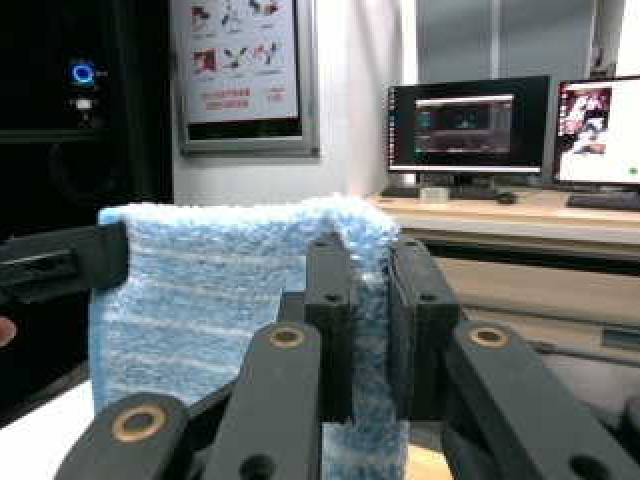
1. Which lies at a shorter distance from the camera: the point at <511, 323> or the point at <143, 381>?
The point at <143, 381>.
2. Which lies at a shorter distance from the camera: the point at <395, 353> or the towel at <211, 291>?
The point at <395, 353>.
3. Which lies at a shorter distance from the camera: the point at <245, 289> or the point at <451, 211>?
The point at <245, 289>.
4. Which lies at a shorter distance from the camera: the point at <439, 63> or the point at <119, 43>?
The point at <119, 43>.
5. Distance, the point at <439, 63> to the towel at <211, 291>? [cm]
201.8 centimetres.
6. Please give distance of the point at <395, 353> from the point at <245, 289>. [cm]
6.7 centimetres.
